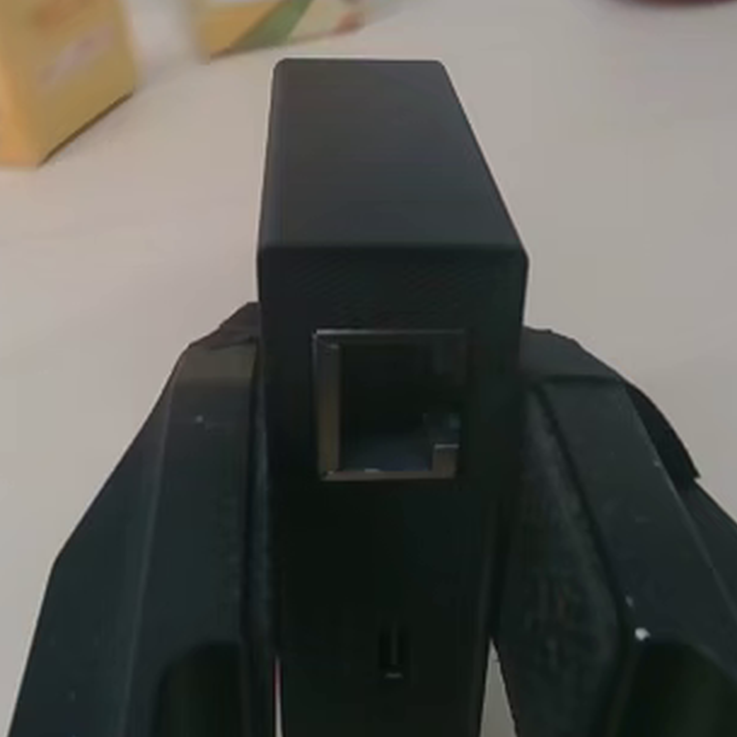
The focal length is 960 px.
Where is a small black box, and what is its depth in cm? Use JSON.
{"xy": [392, 259], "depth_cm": 6.9}
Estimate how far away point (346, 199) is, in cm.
7.7
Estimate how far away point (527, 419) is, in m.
0.074
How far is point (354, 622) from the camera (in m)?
0.079
